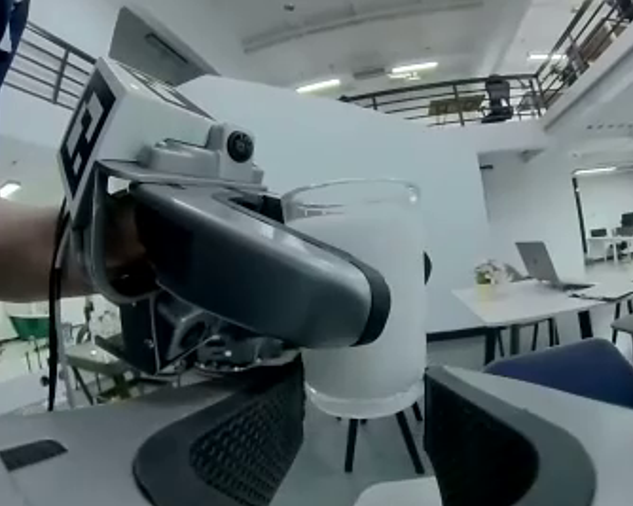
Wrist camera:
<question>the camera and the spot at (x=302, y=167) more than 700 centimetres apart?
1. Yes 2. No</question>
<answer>2</answer>
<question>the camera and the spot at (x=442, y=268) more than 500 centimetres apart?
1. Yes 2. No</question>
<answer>2</answer>
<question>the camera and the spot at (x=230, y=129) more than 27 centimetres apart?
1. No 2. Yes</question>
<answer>1</answer>
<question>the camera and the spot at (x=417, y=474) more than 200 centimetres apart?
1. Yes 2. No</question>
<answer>2</answer>
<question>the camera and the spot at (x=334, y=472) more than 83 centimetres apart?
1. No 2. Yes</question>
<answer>2</answer>
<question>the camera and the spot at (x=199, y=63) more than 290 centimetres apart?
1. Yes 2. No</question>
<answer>1</answer>
